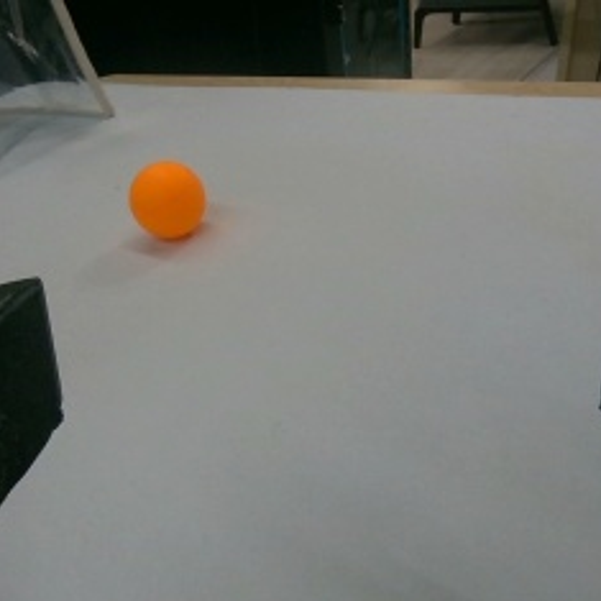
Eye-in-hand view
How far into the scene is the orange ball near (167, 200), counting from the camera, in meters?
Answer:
0.282 meters.
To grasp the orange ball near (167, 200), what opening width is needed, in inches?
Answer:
1.5 inches.
